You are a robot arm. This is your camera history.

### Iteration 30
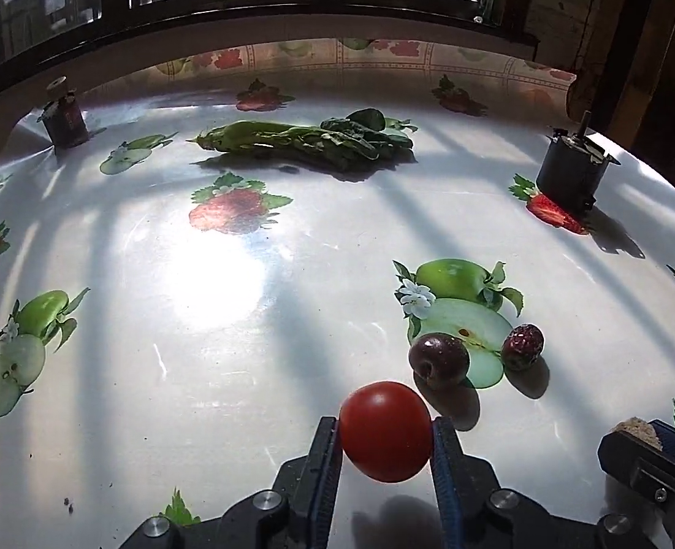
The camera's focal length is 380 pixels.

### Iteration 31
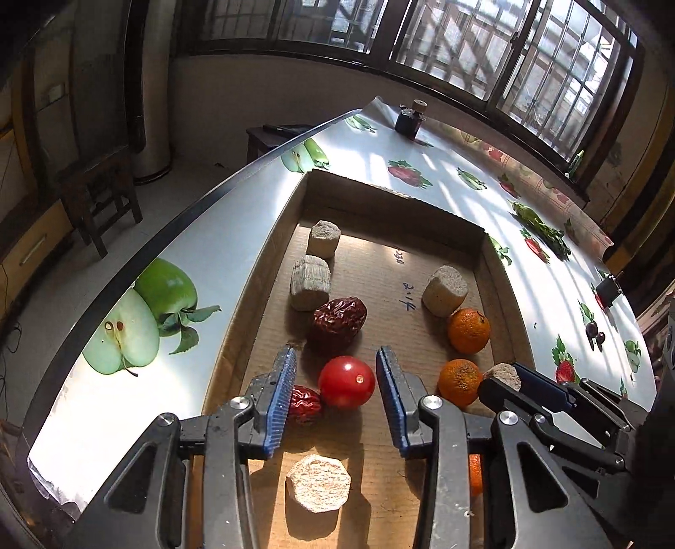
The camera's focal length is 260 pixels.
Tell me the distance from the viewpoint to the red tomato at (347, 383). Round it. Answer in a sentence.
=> From the viewpoint of this photo, the red tomato at (347, 383) is 12 cm away.
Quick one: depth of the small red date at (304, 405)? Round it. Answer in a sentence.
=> Relative to the camera, the small red date at (304, 405) sits at a depth of 12 cm.
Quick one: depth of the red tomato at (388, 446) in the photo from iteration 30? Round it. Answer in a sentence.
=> The red tomato at (388, 446) in the photo from iteration 30 has a depth from the camera of 10 cm.
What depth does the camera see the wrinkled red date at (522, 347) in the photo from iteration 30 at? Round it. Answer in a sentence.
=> From the lens, the wrinkled red date at (522, 347) in the photo from iteration 30 is about 16 cm away.
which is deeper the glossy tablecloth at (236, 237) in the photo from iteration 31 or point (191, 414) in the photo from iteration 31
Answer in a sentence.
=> Of the glossy tablecloth at (236, 237) in the photo from iteration 31 and point (191, 414) in the photo from iteration 31, the camera is farther from the glossy tablecloth at (236, 237) in the photo from iteration 31.
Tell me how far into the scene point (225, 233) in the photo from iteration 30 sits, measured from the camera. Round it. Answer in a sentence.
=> Relative to the camera, point (225, 233) in the photo from iteration 30 sits at a depth of 24 cm.
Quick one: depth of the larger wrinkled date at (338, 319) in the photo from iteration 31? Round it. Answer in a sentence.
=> Relative to the camera, the larger wrinkled date at (338, 319) in the photo from iteration 31 sits at a depth of 15 cm.
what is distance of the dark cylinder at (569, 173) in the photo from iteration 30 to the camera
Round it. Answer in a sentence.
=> The depth of the dark cylinder at (569, 173) in the photo from iteration 30 is 27 cm.
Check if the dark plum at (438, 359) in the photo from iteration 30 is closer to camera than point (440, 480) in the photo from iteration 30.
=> no
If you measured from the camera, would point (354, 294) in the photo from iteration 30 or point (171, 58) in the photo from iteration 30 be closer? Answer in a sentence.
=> Of point (354, 294) in the photo from iteration 30 and point (171, 58) in the photo from iteration 30, the shallower in depth is point (354, 294) in the photo from iteration 30.
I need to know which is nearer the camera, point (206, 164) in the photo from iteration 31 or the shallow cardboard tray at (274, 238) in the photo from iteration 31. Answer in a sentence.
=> Between point (206, 164) in the photo from iteration 31 and the shallow cardboard tray at (274, 238) in the photo from iteration 31, the one closer to the camera is the shallow cardboard tray at (274, 238) in the photo from iteration 31.
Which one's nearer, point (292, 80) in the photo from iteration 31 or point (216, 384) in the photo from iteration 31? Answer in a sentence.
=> Looking at point (292, 80) in the photo from iteration 31 and point (216, 384) in the photo from iteration 31, the camera sits closer to point (216, 384) in the photo from iteration 31.
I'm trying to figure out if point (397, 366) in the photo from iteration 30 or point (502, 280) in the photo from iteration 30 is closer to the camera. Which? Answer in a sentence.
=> Of point (502, 280) in the photo from iteration 30 and point (397, 366) in the photo from iteration 30, the one nearer the lens is point (397, 366) in the photo from iteration 30.
